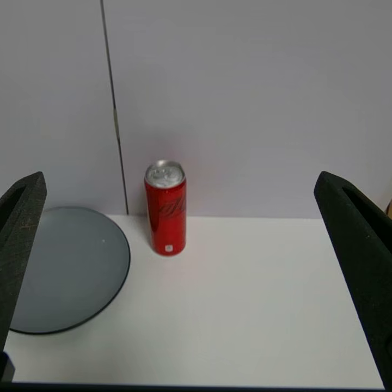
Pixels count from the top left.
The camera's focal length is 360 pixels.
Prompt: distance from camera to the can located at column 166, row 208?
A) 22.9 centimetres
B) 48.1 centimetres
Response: B

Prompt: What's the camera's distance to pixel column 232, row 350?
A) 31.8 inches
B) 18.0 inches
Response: B

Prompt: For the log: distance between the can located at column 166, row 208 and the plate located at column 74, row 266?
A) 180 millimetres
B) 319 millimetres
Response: A

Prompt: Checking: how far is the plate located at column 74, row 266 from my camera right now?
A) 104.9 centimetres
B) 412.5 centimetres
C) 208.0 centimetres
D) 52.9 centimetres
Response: D

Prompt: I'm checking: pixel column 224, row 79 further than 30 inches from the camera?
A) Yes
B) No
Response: B

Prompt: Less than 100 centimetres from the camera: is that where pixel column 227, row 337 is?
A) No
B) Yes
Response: B

